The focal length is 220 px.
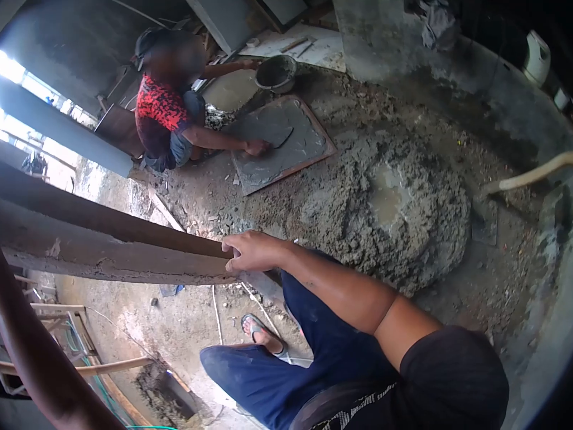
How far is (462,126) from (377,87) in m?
0.532

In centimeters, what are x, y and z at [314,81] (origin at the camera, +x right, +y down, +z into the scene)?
(19.0, -80.9, 116.6)

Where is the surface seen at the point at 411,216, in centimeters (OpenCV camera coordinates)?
(47.6, 0.9, 74.1)

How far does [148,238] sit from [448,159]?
1.234 meters

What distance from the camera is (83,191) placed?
200.3 centimetres

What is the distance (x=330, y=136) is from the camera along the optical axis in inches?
40.98

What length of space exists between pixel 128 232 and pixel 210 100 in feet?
4.227

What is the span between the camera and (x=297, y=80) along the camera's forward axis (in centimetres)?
121.4

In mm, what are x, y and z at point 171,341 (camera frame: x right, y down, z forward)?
(-716, 826, 1100)

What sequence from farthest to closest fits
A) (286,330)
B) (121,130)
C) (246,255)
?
1. (121,130)
2. (286,330)
3. (246,255)

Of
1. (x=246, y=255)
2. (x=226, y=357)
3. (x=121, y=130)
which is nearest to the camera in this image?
(x=246, y=255)

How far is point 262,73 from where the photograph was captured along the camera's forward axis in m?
1.090

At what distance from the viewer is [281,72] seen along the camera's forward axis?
1162mm

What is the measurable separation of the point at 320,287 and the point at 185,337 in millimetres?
1174

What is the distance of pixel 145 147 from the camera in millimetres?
956

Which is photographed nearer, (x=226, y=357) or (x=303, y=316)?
(x=303, y=316)

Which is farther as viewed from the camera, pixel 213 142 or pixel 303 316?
pixel 213 142

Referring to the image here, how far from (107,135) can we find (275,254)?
61.31 inches

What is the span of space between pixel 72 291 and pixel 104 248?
254.0cm

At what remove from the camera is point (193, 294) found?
115.6 cm

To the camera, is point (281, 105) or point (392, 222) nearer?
point (392, 222)

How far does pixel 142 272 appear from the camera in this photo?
42.8 cm

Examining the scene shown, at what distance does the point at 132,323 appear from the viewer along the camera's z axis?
121.0cm
